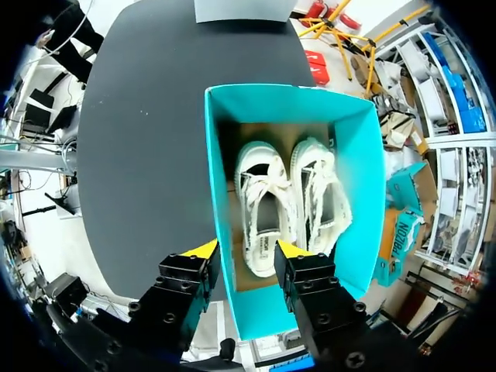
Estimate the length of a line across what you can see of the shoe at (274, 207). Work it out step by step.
Physical span ~ 8.4 cm
Endpoints: (242, 211), (293, 205)
Span in the image = sqrt((293 - 242)**2 + (211 - 205)**2) = 51 px
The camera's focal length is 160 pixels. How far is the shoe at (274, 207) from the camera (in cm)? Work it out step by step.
Distance from the camera = focal length * physical span / span in the image = 160 * 8.4 / 51 = 26.4 cm
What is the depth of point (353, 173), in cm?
28.8
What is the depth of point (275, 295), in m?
0.31
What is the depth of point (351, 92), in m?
1.17
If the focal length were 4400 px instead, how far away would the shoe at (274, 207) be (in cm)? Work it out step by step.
Distance from the camera = focal length * physical span / span in the image = 4400 * 8.4 / 51 = 724.7 cm
